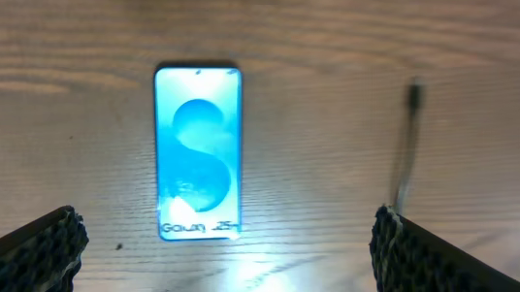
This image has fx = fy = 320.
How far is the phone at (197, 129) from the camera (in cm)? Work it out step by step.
Actual size ≈ 15.5 cm
Edges: (197, 67), (197, 239)
Size in pixels = 239 - 67 = 172 px
Depth = focal length · actual size / size in pixels = 320 · 15.5 / 172 = 28.8 cm
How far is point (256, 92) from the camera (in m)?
0.285
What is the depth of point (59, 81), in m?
0.265
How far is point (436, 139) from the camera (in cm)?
31.1
